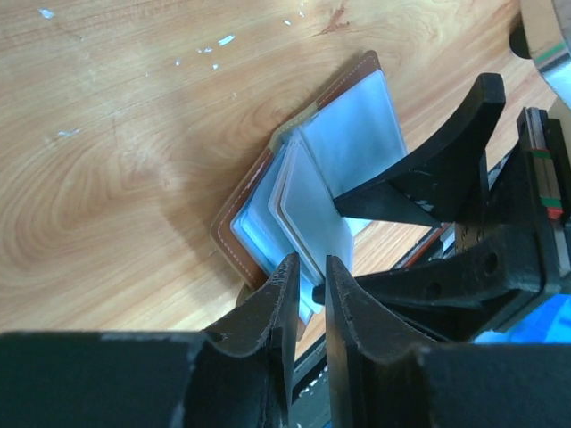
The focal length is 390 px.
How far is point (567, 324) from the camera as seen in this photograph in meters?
0.709

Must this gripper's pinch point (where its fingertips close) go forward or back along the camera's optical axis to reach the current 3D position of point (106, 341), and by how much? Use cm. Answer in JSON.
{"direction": "back", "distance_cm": 11.4}

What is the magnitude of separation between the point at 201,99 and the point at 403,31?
0.532 ft

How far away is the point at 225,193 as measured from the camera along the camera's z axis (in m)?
0.202

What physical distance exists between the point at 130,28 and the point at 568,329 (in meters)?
0.891

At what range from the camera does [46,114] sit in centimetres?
14.4

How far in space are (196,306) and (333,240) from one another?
86 mm

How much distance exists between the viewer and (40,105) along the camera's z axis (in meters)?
0.142

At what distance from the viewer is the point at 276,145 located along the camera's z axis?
0.677ft

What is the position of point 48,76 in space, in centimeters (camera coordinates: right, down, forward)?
(-8.3, -4.9, 14.2)

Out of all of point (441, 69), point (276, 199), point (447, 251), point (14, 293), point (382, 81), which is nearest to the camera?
point (14, 293)

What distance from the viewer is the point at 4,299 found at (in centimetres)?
15.1

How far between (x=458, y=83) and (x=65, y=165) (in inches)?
12.06

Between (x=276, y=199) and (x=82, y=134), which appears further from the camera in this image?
(x=276, y=199)

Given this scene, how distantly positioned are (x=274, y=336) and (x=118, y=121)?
0.123 meters

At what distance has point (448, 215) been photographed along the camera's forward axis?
0.753 feet

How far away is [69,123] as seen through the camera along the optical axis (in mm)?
149

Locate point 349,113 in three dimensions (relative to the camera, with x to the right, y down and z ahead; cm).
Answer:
(3.7, -5.8, 22.3)

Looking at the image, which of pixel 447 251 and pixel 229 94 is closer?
pixel 229 94

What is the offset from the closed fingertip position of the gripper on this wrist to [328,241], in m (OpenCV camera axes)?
(0.015, -0.003, 0.078)

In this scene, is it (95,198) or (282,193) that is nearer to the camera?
(95,198)

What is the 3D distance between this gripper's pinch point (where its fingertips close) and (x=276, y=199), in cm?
4.8

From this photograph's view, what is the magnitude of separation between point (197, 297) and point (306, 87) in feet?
0.425

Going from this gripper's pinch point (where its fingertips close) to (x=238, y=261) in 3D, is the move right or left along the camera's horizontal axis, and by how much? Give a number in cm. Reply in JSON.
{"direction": "left", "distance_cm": 3.2}

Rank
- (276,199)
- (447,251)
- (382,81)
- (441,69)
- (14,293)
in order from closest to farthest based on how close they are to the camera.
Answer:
(14,293) → (276,199) → (382,81) → (441,69) → (447,251)

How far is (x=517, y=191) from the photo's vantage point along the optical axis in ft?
0.469

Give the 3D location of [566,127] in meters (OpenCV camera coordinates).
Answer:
(0.111, -0.035, 0.143)
